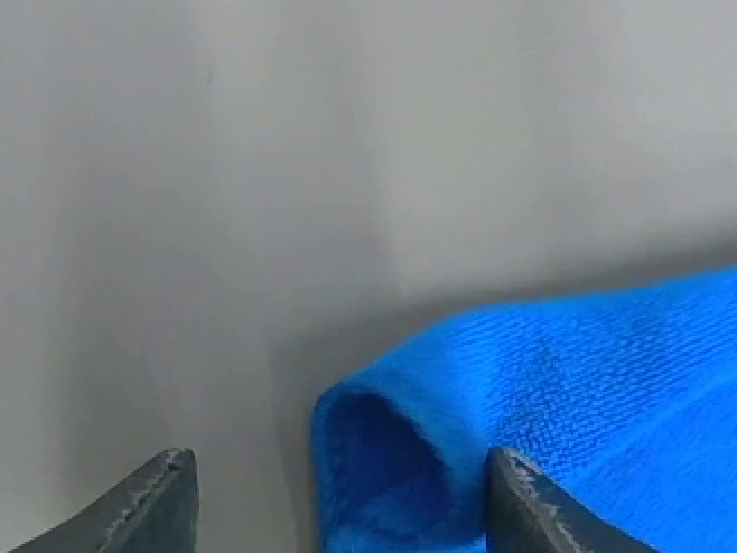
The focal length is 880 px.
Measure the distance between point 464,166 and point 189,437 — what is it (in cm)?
7.3

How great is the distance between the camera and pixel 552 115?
0.179m

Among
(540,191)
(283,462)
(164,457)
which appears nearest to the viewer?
(164,457)

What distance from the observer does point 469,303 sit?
17.1 cm

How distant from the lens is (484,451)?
15.5cm

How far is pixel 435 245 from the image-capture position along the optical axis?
16.9cm

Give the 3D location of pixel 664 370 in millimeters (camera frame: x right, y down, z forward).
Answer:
(57, 18, 169)

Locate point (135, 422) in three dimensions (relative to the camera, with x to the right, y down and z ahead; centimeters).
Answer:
(-4.0, 2.5, 14.8)

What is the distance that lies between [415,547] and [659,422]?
5.6cm

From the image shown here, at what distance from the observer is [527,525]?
113 millimetres

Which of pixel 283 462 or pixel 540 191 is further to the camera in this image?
pixel 540 191

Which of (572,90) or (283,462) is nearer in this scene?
(283,462)

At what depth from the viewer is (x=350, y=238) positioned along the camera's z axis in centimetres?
16.3

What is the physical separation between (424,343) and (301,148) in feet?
0.137

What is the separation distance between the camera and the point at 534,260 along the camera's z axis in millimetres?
176

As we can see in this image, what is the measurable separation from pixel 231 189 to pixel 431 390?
0.164 feet

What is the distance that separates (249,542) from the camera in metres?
0.154

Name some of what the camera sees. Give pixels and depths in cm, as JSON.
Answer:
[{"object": "blue towel", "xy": [408, 469], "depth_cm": 15.9}]
